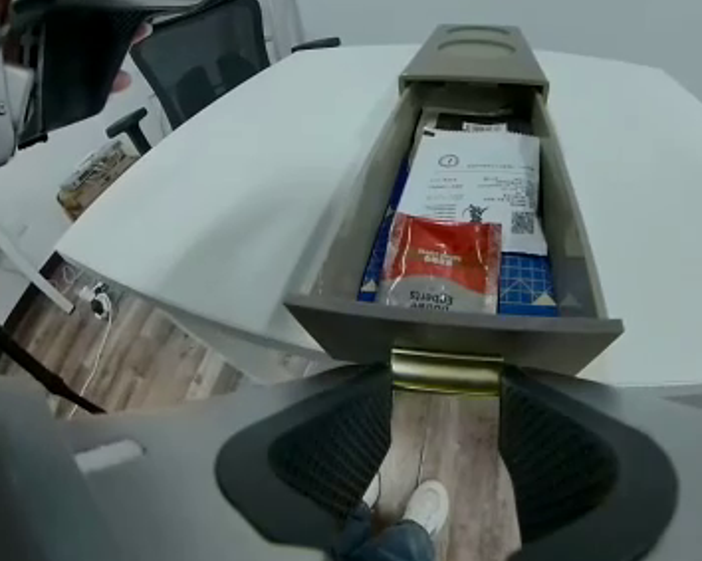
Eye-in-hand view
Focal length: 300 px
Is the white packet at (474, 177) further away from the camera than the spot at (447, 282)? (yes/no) yes
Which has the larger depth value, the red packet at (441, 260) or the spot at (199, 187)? the spot at (199, 187)
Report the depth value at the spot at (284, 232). 8.5 inches
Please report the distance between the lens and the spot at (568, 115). 9.2 inches
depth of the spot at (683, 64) 25.7 inches
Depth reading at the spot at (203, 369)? 49.8 inches
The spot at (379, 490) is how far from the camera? 35.1 inches
